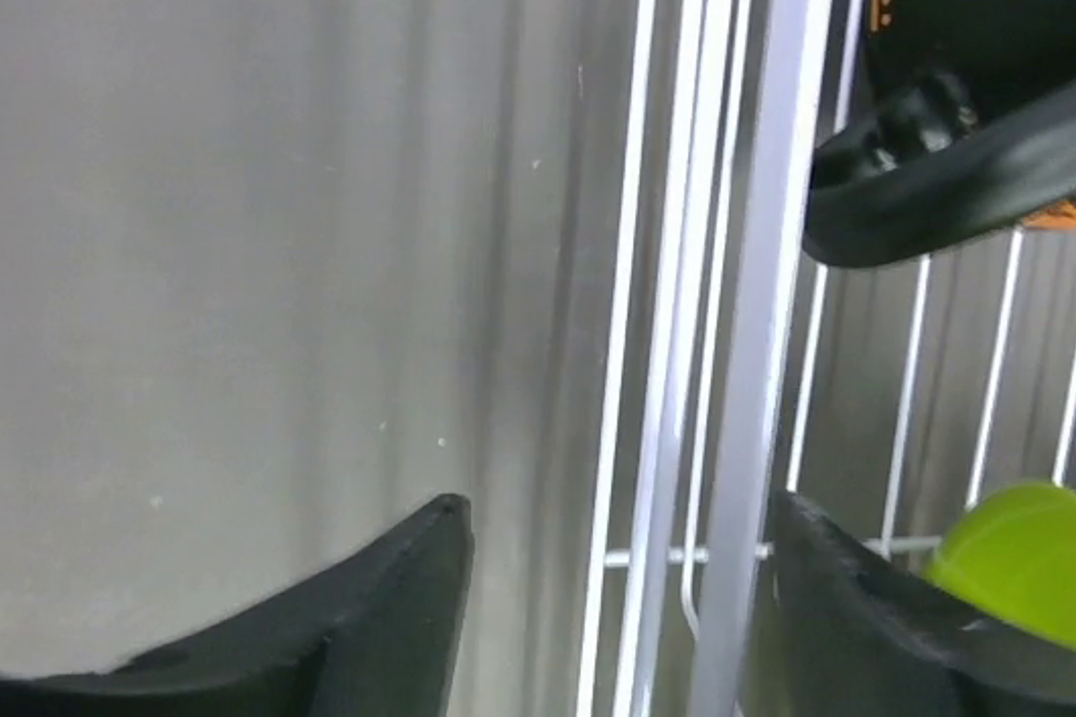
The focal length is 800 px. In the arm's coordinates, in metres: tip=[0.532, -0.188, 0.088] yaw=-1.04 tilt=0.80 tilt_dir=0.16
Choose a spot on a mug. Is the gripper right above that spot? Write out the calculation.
Mug: pixel (1058, 63)
Where the gripper would land: (539, 454)
Offset right in the image ≈ 0.084 m
Offset up in the image ≈ 0.083 m
Image right, in the arm's axes = (cos(yaw), sin(yaw)) = (cos(-1.04), sin(-1.04)) = (0.506, -0.862)
Image up, in the arm's axes = (-sin(yaw), cos(yaw)) = (0.862, 0.506)
Move = offset right × image right + offset up × image up = 0.084 × (0.506, -0.862) + 0.083 × (0.862, 0.506) = (0.114, -0.030) m
New position = tip + move = (0.532, -0.188) + (0.114, -0.030) = (0.646, -0.218) m
Length of the move = √(0.114² + (-0.030)²) = 0.118 m
Lined up (within 0.02 m)? 0.118 ≥ 0.02, so no
